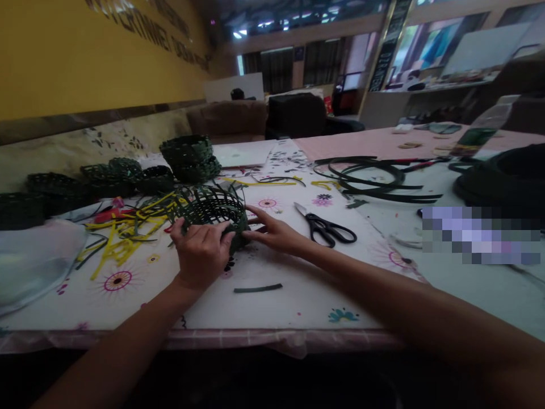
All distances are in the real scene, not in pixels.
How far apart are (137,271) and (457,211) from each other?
696 mm

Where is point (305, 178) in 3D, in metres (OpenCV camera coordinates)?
(0.109, -0.124, 0.665)

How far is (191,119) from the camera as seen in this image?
1.575 meters

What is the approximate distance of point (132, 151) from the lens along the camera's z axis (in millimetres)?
953

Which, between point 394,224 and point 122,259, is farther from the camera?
point 394,224

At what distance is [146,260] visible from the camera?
13.63 inches

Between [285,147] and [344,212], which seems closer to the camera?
[344,212]

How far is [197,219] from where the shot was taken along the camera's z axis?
16.36 inches

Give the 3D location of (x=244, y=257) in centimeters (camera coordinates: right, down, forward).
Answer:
(-6.0, 14.6, 36.3)

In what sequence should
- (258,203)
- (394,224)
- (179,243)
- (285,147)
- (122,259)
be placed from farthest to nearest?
(285,147), (258,203), (394,224), (122,259), (179,243)

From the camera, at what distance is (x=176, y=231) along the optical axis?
0.840ft

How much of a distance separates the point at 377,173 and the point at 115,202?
0.926m

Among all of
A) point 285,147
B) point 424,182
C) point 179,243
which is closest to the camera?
point 179,243

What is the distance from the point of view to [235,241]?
330mm

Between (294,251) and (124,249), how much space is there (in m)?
0.399

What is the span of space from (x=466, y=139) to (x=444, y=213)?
0.473m

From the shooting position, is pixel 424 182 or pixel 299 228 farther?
pixel 424 182

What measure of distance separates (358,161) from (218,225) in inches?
27.69

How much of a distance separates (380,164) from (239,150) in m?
0.670

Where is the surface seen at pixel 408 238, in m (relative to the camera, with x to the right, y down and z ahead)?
(0.269, 0.093, 0.412)

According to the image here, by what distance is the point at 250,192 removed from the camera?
23.38 inches

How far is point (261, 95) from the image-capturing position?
2.661 m

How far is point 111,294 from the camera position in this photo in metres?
0.278
